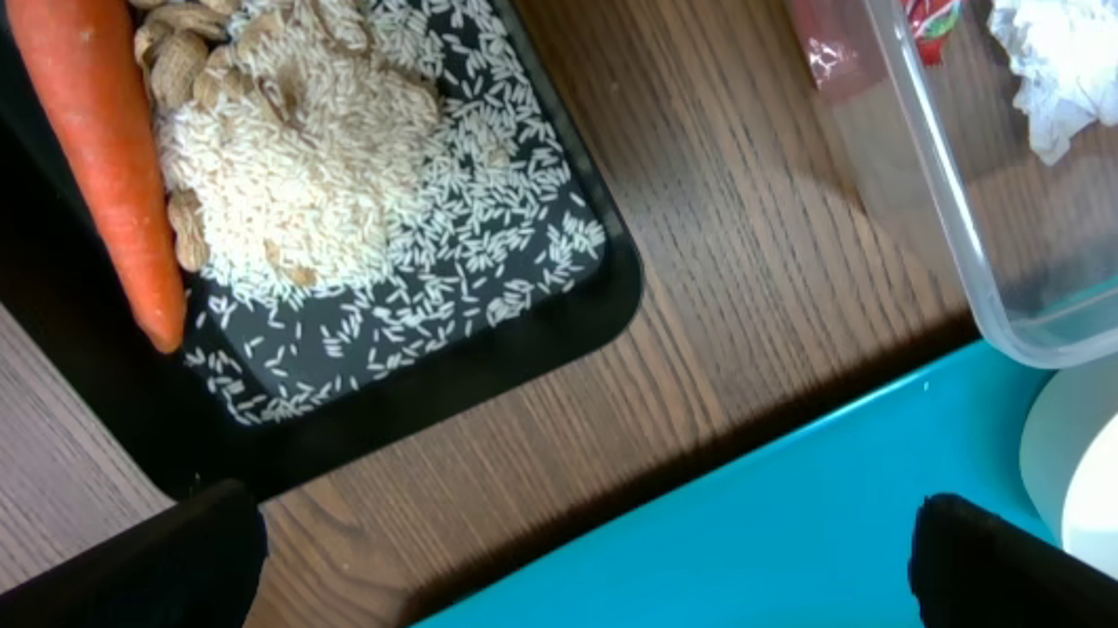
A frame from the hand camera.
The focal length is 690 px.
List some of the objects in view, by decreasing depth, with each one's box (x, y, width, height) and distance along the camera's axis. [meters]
1. peanut: [166, 190, 45, 82]; 0.242 m
2. peanut: [149, 32, 59, 78]; 0.217 m
3. peanut: [145, 2, 82, 40]; 0.216 m

